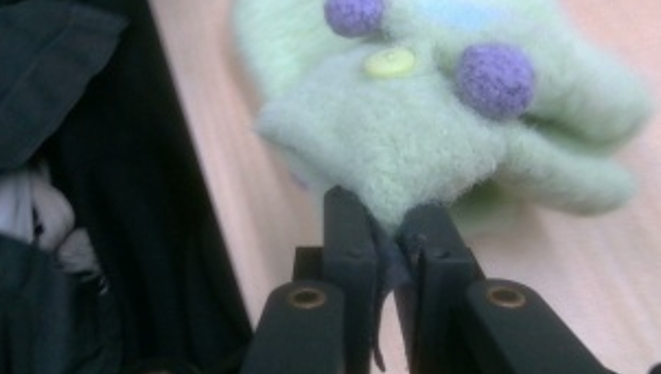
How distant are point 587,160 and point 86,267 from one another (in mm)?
244

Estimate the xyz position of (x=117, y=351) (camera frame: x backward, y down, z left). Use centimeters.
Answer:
(-22.5, 7.8, 10.1)

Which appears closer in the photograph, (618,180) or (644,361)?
(618,180)

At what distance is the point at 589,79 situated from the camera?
98mm

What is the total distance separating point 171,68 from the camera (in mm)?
178

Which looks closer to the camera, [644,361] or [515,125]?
[515,125]

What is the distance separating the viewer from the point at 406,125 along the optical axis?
3.51 inches

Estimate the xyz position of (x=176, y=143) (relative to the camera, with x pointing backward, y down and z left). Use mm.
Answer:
(-263, -24, 85)

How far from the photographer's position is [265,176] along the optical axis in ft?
0.53

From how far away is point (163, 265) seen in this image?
24.6 cm

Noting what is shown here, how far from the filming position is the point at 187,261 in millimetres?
250

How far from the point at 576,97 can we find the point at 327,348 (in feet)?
0.25

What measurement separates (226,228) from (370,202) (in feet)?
0.26

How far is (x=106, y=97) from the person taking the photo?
10.37 inches

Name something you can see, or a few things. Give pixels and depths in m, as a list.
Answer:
- green fleece [427, 112]: 0.089 m

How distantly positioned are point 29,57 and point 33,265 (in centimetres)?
11.8

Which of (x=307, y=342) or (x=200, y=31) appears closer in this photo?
(x=307, y=342)

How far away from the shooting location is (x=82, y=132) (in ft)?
0.84
